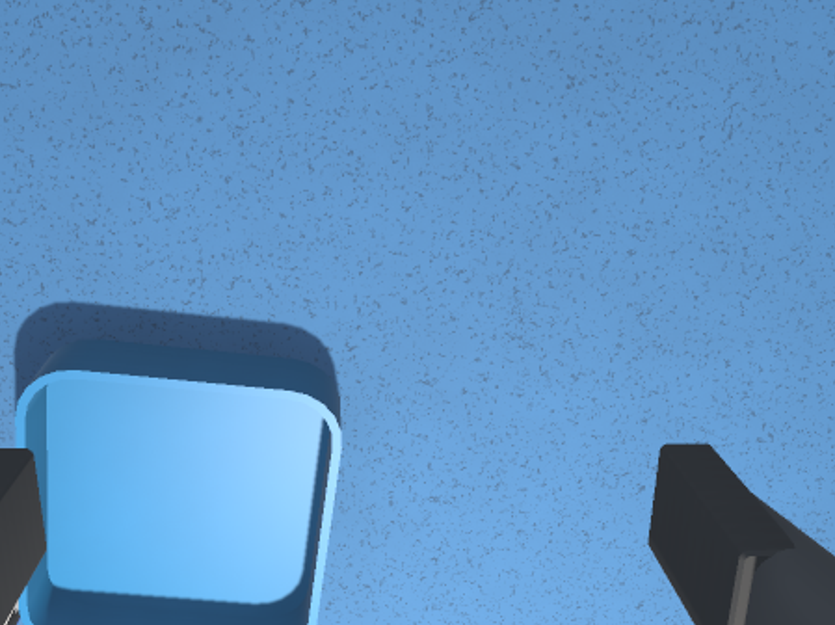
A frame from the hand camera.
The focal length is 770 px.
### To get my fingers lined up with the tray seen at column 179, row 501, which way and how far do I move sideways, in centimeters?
7.5 cm to the left

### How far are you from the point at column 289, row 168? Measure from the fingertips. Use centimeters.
18.9 cm

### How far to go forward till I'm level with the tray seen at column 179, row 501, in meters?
0.188 m

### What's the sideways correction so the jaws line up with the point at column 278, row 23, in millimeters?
25 mm to the left

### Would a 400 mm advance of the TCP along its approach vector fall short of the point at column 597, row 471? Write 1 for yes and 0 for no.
0

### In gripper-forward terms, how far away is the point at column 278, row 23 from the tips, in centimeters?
18.4 cm

